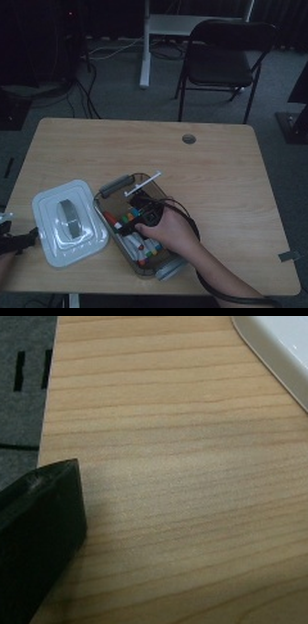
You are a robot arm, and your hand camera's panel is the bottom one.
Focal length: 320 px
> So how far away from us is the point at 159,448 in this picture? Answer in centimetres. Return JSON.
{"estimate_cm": 11.2}
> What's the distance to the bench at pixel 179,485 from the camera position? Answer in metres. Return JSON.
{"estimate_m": 0.105}
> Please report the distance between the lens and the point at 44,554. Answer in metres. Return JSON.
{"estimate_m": 0.074}
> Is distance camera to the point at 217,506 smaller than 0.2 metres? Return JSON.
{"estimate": true}
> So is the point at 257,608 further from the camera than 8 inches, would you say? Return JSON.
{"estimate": false}
